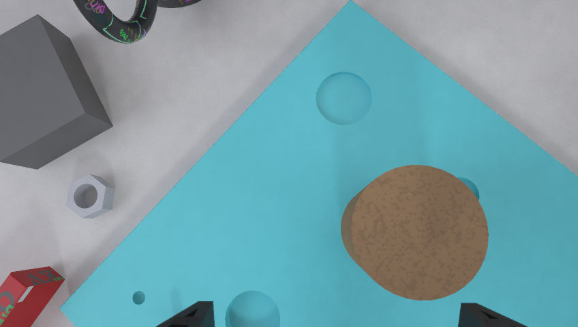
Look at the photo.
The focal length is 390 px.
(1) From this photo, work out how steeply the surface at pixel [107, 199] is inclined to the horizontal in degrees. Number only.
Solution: 90
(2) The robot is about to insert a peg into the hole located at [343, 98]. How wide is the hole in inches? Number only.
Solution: 1.1
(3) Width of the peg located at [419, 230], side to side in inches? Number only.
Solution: 1.6
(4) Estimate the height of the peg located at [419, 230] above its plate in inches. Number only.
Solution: 2.4
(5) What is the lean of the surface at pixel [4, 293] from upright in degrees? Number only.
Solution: 90
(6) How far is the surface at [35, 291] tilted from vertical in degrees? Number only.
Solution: 0
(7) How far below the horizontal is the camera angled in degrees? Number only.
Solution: 80
